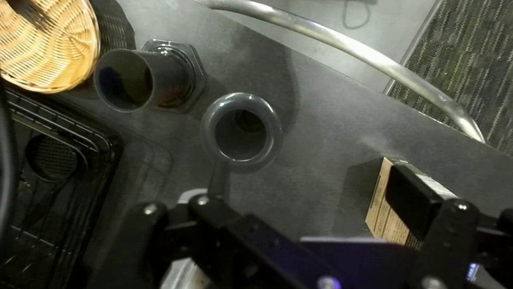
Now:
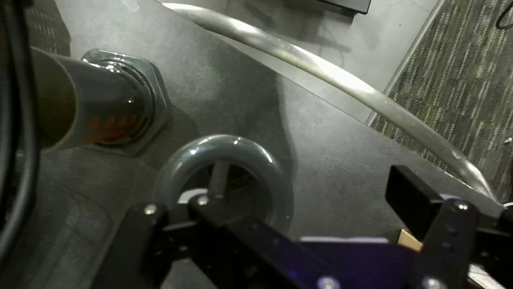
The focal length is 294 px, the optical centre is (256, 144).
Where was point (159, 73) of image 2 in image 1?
[196, 52]
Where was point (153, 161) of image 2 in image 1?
[197, 115]
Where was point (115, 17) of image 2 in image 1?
[162, 14]
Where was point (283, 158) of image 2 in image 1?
[289, 109]
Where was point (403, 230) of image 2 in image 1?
[385, 158]
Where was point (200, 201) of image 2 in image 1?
on the gripper
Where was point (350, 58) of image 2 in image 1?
[376, 10]
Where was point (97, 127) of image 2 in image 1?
[163, 93]
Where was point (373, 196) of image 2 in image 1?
[360, 133]
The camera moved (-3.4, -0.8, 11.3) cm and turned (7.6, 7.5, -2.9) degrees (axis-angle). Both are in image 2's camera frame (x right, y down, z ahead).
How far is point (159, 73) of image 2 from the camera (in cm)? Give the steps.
Same point in image 1: (196, 52)
Lens distortion: small
Corrected for the turn = (196, 52) rotated by (-7.6, -7.5, 2.9) degrees = (161, 87)
Disparity in y = 87 − 73 = 14 px
Pixels from centre = 87 − 144 = -57 px
Depth = (focal length × move down − pixels from centre × move ahead) ÷ disparity = (294 × (-0.8) − (-57) × 11.3) ÷ 14 = (-235.2 − (-644.1)) ÷ 14 = 408.9 ÷ 14 = 29.2 cm
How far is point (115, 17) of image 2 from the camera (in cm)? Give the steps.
Same point in image 1: (162, 14)
Lens distortion: small
Corrected for the turn = (162, 14) rotated by (-7.6, -7.5, 2.9) degrees = (129, 48)
Disparity in y = 48 − 17 = 31 px
Pixels from centre = 48 − 144 = -96 px
Depth = (focal length × move down − pixels from centre × move ahead) ÷ disparity = (294 × (-0.8) − (-96) × 11.3) ÷ 31 = (-235.2 − (-1084.8)) ÷ 31 = 849.6 ÷ 31 = 27.4 cm
